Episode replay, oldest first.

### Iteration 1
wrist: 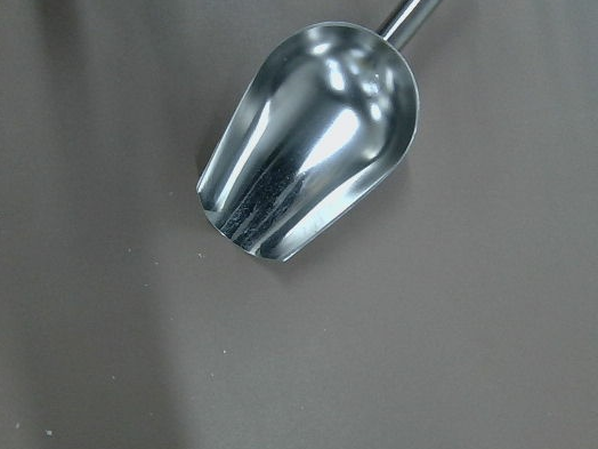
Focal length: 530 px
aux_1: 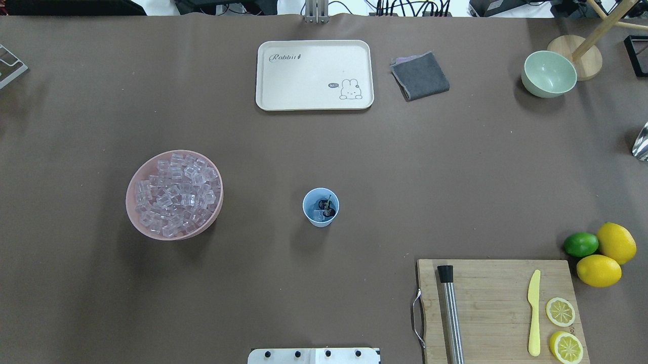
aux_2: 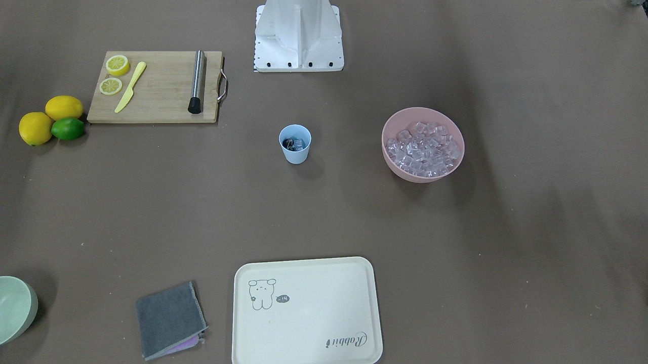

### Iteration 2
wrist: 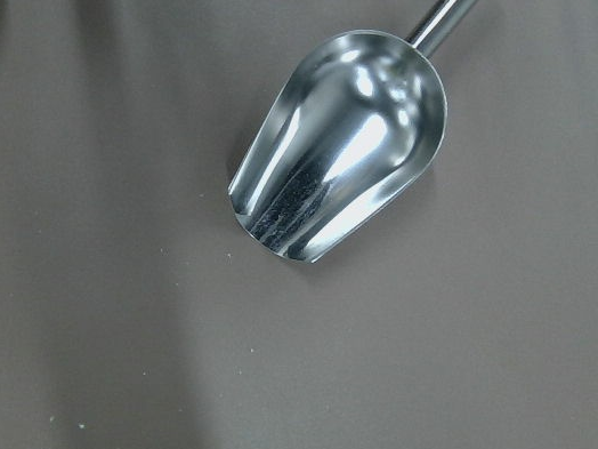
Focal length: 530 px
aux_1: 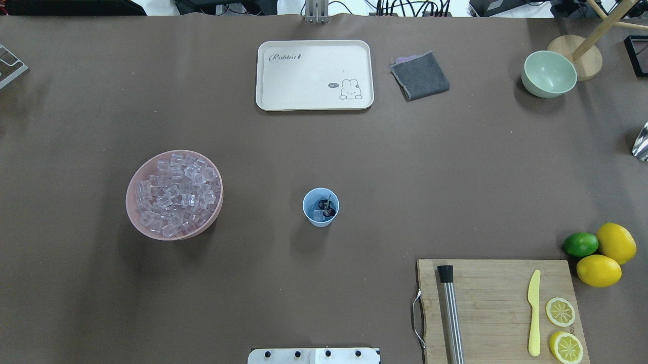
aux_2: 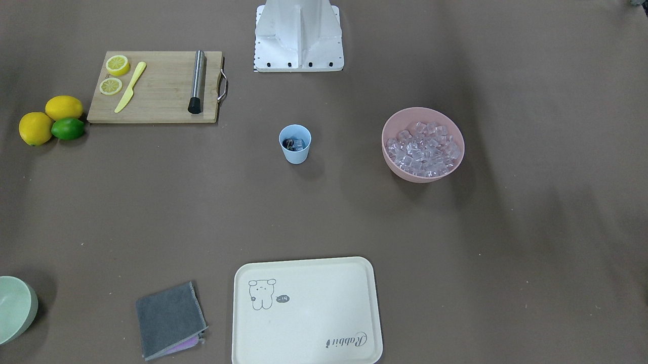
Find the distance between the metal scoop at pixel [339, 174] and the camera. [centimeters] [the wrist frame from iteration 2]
32.5 centimeters
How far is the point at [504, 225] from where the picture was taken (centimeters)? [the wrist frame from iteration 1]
35.1 centimeters
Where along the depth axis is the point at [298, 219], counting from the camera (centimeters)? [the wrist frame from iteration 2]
32.9 centimeters
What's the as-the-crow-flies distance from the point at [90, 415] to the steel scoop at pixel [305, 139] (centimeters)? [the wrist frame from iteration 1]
21.5 centimeters
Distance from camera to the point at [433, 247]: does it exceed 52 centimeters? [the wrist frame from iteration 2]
Nope
